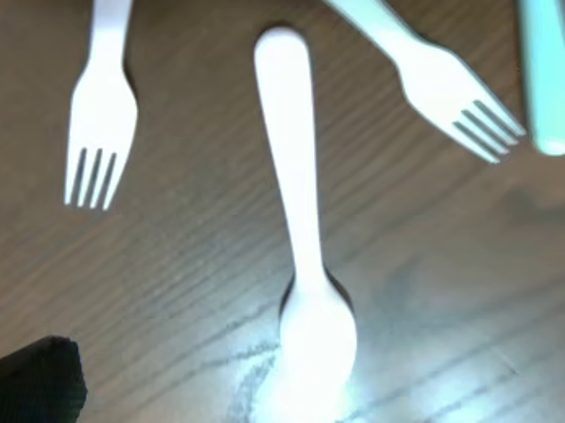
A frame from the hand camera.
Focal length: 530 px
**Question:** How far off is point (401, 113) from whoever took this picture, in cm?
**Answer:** 22.1 cm or so.

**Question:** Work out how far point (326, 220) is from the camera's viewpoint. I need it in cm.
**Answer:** The depth is 23.1 cm.

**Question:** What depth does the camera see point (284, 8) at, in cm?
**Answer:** Somewhere near 21.4 cm.

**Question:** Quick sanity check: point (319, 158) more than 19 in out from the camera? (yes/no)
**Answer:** no

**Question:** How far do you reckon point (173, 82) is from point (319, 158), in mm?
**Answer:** I get 69 mm.

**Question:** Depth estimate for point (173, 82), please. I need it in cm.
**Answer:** The depth is 22.1 cm.

